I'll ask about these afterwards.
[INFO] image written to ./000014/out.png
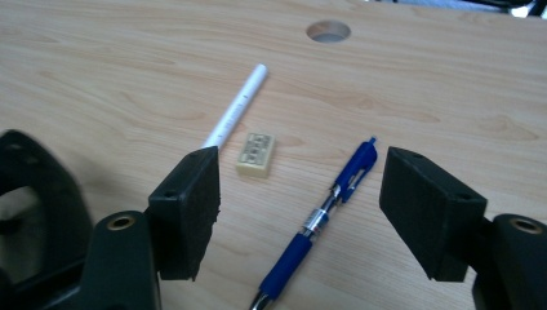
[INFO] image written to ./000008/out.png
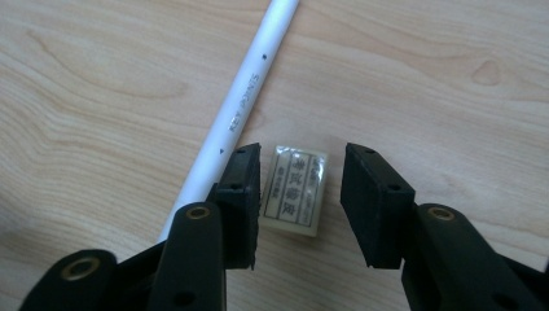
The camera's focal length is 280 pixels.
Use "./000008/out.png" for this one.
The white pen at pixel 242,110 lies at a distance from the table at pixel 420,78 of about 8.4 centimetres.
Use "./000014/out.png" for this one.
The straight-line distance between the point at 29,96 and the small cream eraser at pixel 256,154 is 25.9 centimetres.
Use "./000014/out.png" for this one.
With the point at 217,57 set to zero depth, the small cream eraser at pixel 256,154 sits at -10.1 centimetres.
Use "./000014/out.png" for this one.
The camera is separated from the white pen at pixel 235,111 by 23.3 centimetres.
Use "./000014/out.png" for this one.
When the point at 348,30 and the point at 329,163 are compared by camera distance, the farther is the point at 348,30.
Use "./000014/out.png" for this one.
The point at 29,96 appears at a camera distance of 28.5 centimetres.
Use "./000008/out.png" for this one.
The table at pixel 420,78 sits 13.1 centimetres from the camera.
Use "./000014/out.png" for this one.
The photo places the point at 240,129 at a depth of 23.5 centimetres.
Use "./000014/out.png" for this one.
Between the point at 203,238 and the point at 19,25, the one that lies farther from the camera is the point at 19,25.
